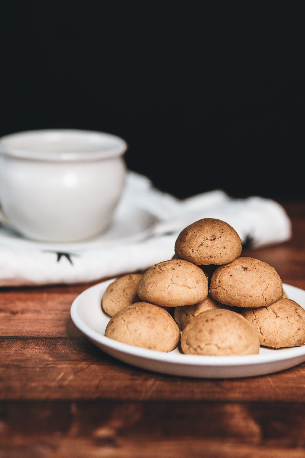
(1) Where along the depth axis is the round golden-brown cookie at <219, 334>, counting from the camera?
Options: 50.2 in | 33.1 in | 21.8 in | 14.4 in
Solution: 14.4 in
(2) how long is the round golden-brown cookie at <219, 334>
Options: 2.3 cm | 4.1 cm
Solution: 4.1 cm
